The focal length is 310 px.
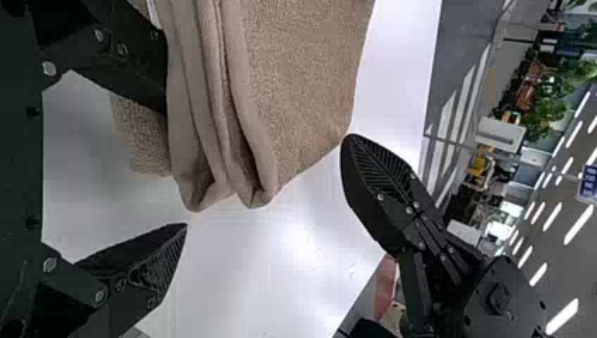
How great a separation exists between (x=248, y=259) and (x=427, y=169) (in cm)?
493.8

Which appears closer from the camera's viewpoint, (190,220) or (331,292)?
(190,220)

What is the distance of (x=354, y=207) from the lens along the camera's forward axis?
0.228m

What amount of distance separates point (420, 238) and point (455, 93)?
4994 mm

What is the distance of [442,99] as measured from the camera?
13.159 feet

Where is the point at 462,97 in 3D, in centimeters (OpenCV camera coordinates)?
(267.2, -113.9, 494.0)

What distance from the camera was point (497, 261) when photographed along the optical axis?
20.9 cm

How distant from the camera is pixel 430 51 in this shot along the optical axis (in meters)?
0.546

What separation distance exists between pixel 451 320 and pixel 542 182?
1122.7 cm

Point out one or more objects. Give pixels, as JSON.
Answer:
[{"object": "towel", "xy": [303, 78]}]

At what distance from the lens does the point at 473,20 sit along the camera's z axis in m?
3.974

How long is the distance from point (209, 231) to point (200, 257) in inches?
0.94

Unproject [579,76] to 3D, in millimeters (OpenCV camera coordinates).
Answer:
(8903, -2886, 9586)

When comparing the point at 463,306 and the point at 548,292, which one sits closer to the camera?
the point at 463,306

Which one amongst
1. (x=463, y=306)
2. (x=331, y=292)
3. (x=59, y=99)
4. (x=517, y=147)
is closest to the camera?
(x=59, y=99)

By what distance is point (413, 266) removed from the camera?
0.677ft

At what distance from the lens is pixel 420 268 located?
205 millimetres

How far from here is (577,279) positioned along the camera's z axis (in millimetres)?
5235
